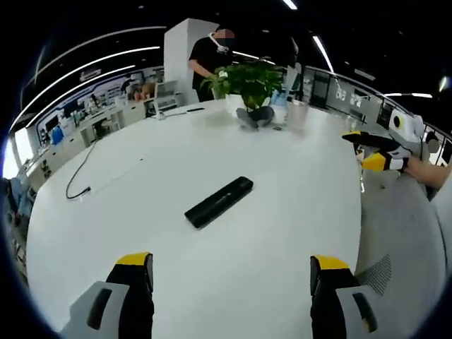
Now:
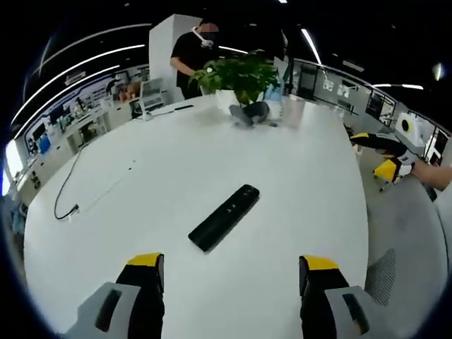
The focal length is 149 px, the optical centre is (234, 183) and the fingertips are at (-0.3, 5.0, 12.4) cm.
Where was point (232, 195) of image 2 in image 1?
[228, 185]
